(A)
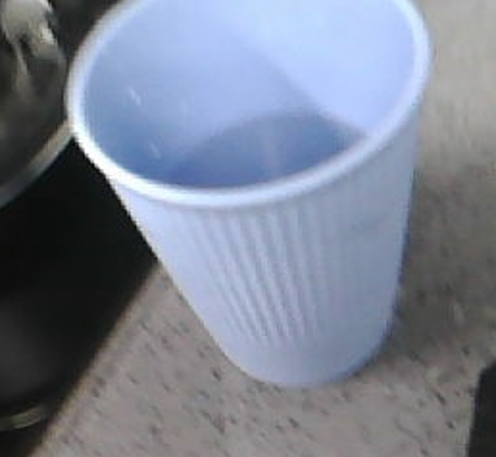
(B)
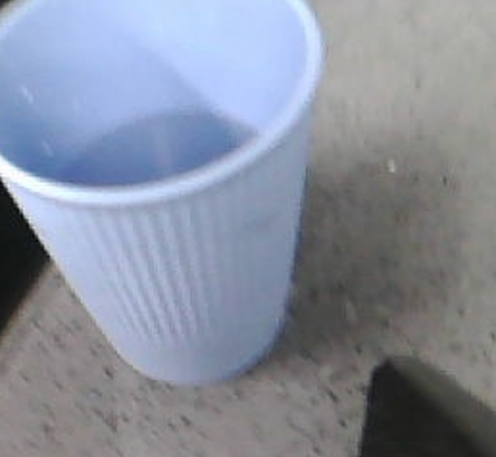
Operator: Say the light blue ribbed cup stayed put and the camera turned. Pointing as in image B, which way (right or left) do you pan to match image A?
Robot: Left.
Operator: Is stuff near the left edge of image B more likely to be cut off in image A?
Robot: No.
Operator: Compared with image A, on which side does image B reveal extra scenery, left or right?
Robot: Right.
